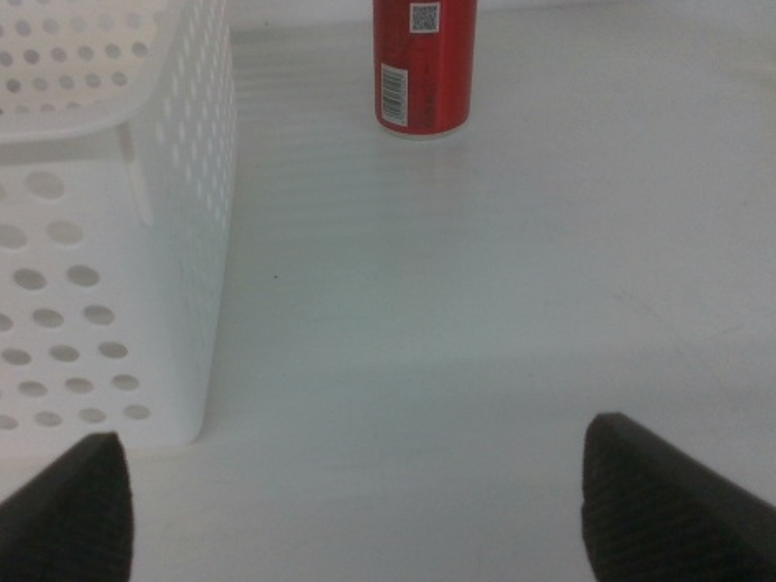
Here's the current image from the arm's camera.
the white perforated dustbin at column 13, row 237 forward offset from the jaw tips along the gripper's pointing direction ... 9.4 cm
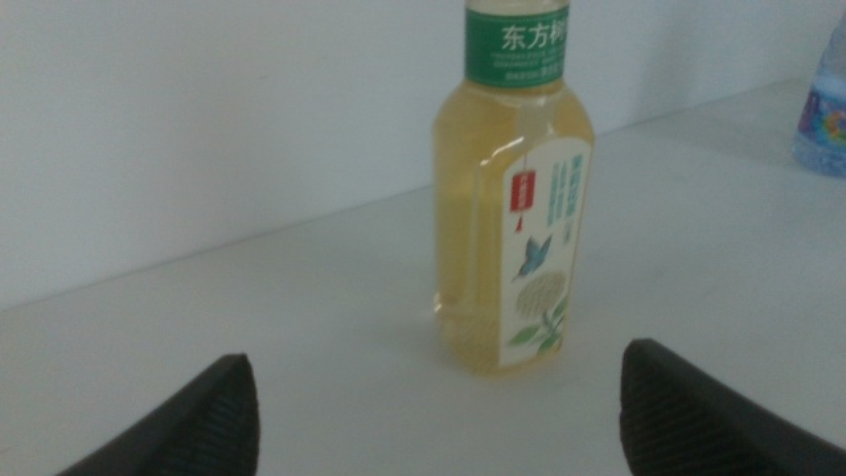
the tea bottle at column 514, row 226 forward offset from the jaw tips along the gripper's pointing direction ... 12.8 cm
